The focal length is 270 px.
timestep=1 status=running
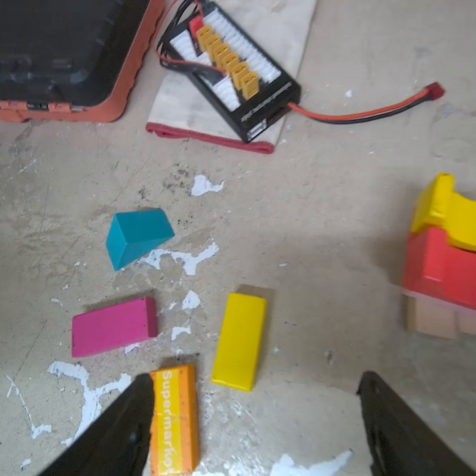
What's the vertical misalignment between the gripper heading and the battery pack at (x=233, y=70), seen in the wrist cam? Up by 10.4 cm.
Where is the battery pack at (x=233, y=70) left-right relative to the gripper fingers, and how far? Left by 1.6 cm.
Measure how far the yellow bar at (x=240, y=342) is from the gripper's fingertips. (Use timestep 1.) 9.5 cm.
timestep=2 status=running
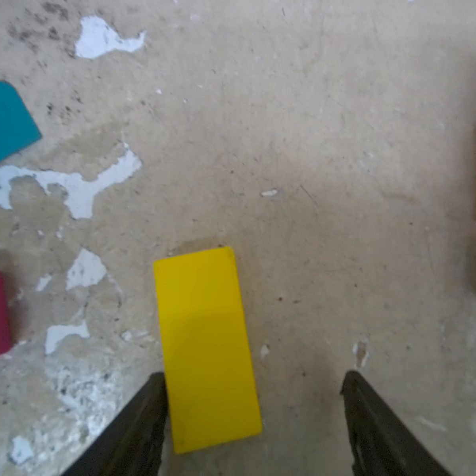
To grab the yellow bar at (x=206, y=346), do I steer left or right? Left.
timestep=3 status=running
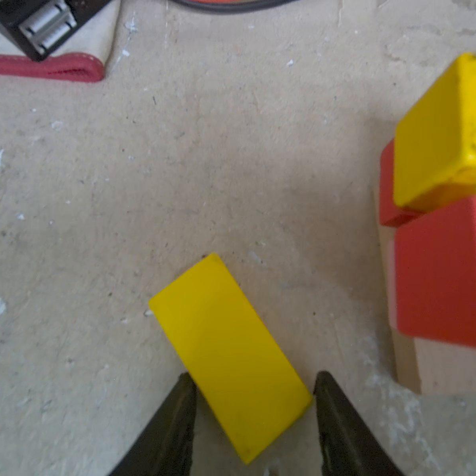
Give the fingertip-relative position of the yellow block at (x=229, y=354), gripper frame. Left by 0.7 cm; up by 1.5 cm; forward by 0.1 cm.
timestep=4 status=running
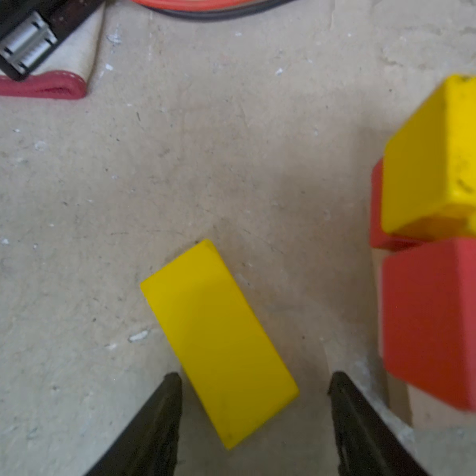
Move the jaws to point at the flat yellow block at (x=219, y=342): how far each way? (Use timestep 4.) Left by 1.1 cm; up by 1.8 cm.
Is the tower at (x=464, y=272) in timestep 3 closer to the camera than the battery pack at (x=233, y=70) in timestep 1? Yep.
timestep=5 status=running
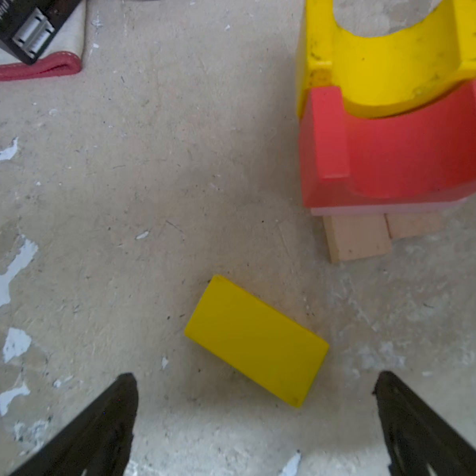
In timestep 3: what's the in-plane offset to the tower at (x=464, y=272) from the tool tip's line Right by 4.6 cm; up by 5.5 cm.
